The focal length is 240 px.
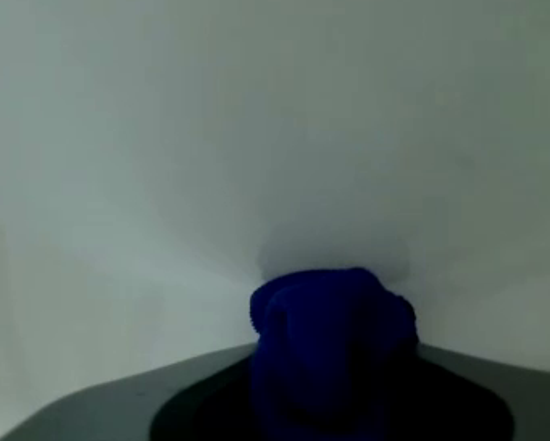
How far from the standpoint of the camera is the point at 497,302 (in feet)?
0.31

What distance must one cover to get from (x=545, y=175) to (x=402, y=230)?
86 millimetres

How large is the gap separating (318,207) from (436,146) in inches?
2.27

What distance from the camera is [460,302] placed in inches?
3.91

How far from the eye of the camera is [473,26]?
0.07 meters

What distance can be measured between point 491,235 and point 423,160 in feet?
0.17

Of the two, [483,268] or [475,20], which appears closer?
[475,20]

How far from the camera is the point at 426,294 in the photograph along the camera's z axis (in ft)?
0.34

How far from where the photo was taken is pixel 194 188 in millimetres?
108

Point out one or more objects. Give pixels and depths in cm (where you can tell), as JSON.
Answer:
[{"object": "blue cloth", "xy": [323, 327]}, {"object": "white inner wall", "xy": [289, 52], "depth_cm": 8.7}]

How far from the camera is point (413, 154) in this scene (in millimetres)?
89

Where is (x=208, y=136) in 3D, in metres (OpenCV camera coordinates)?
(-0.029, -0.035, 0.101)

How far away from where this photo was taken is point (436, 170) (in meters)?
0.09

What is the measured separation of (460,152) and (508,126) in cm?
3.0

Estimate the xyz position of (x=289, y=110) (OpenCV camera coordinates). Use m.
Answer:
(0.005, -0.044, 0.094)

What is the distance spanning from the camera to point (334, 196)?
3.92 inches
